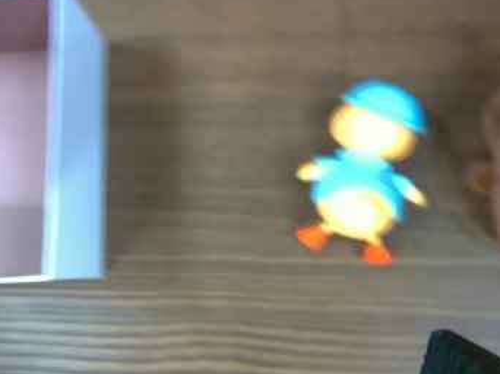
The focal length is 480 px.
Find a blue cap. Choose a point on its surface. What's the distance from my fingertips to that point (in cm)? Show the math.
Where the fingertips would meet: pixel (199, 346), depth ≈ 9.5 cm
Blue cap: pixel (375, 95), depth ≈ 30.1 cm
Ahead = object depth − fingertip depth = 30.1 − 9.5 = 20.6 cm
Right of the fingertips ≈ 11.1 cm
Down from the fingertips ≈ -8.4 cm
Total distance = √(ahead² + right² + down²) = √(20.6² + 11.1² + (-8.4)²) = 24.9 cm
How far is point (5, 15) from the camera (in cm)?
34.0
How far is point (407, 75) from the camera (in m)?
0.348
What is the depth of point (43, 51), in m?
0.393
